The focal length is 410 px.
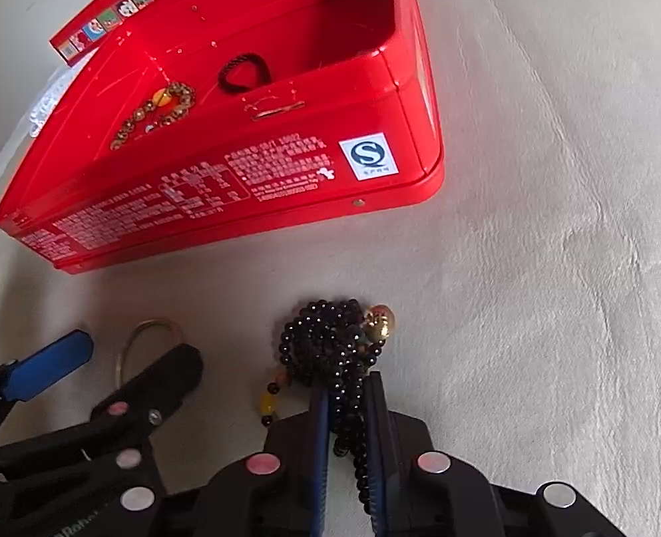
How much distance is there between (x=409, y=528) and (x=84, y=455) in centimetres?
9.0

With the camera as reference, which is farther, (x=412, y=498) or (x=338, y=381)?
(x=338, y=381)

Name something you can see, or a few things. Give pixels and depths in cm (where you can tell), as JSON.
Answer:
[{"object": "gold-brown bead", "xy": [379, 323], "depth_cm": 13.0}, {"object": "black bead necklace", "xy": [325, 346]}]

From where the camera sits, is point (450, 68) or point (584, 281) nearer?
point (584, 281)

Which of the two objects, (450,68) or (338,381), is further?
(450,68)

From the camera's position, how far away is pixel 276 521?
0.062m

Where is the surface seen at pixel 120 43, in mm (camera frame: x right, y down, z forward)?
(-189, -201, 289)

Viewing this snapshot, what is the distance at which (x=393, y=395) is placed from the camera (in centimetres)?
12.2

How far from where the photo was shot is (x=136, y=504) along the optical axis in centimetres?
6.0

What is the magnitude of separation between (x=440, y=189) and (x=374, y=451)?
104mm

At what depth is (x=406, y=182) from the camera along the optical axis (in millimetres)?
143

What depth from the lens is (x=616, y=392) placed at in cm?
9.4

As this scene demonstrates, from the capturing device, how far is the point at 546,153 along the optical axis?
0.139 meters

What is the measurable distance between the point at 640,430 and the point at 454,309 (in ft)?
0.236

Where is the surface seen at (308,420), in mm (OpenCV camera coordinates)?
(-5, 36, 93)

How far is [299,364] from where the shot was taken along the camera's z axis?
13.2 cm

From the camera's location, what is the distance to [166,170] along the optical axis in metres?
0.143

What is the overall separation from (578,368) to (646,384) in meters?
0.023
